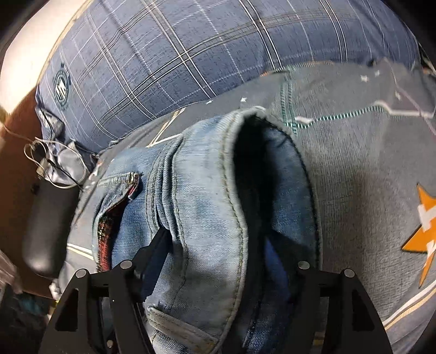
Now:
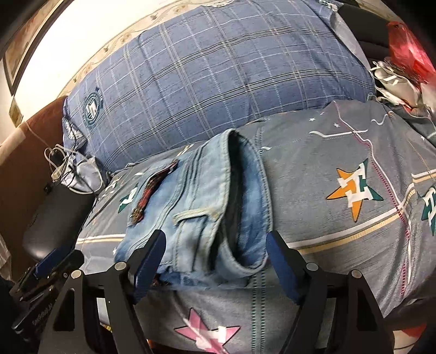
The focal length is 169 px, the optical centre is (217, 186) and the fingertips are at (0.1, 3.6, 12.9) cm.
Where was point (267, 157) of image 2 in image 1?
[307, 141]
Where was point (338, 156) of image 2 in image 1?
[414, 159]
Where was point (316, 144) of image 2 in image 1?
[385, 126]
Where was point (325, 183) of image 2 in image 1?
[404, 215]
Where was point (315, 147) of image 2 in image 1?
[385, 133]
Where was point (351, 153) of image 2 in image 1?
[430, 158]
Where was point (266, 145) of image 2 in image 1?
[301, 113]
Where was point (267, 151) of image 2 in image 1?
[306, 126]
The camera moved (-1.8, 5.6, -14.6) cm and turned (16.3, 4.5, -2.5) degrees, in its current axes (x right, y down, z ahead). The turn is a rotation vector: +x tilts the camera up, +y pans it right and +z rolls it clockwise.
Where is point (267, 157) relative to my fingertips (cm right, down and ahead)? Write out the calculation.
In image 1: (307, 141)
Lens distortion: large, but it has little effect on this depth
With the camera's turn undone = (307, 141) rotated by (-16.3, -4.5, 2.5) degrees = (289, 194)
Shift in y = 194 - 157 = 37 px
Pixels from centre = 194 - 186 = 8 px
Depth = (focal length × move down - pixels from centre × move ahead) / shift = (169 × 5.6 - 8 × (-14.6)) / 37 = (946.4 - (-116.8)) / 37 = 1063.2 / 37 = 28.7 cm
Right of the camera ≈ 8.8 cm
Down from the camera ≈ -5.0 cm
From the fingertips = (right, down, depth) - fingertips = (8.8, -5.0, 28.7) - (0.1, 3.6, 12.9) = (8.7, -8.6, 15.8) cm
Would the fingertips close on that exact spot? no
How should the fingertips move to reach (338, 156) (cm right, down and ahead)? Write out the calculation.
In image 1: (414, 159)
Lens distortion: large, but it has little effect on this depth
With the camera's turn undone = (414, 159) rotated by (-16.3, -4.5, 2.5) degrees = (386, 215)
Shift in y = 215 - 156 = 59 px
Pixels from centre = 215 - 186 = 29 px
Depth = (focal length × move down - pixels from centre × move ahead) / shift = (169 × 5.6 - 29 × (-14.6)) / 59 = (946.4 - (-423.4)) / 59 = 1369.8 / 59 = 23.2 cm
Right of the camera ≈ 20.8 cm
Down from the camera ≈ -5.1 cm
From the fingertips = (right, down, depth) - fingertips = (20.8, -5.1, 23.2) - (0.1, 3.6, 12.9) = (20.7, -8.7, 10.3) cm
Would the fingertips close on that exact spot? no
